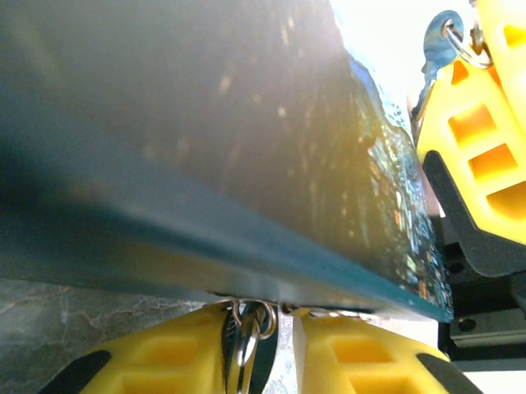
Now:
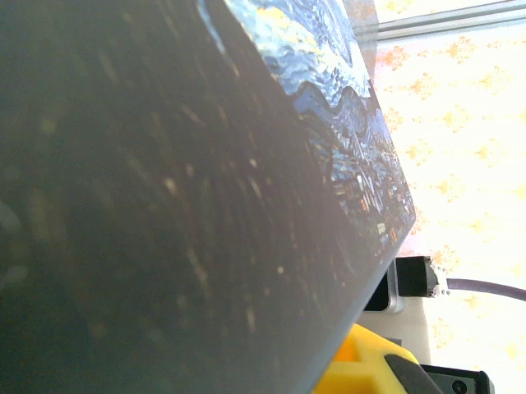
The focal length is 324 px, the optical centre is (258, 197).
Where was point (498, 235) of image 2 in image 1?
out of view
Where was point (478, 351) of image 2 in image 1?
out of view
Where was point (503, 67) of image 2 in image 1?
out of view
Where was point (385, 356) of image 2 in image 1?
on the gripper
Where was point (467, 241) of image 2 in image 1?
out of view
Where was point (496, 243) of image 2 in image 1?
out of view
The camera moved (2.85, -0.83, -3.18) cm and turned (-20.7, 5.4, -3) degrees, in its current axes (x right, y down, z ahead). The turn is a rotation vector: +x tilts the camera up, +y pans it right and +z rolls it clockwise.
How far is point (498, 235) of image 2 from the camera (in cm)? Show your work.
In image 1: out of view, so can't triangulate
Estimated depth ≈ 59.2 cm
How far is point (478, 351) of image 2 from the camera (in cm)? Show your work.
In image 1: out of view, so can't triangulate
Estimated depth ≈ 58.3 cm
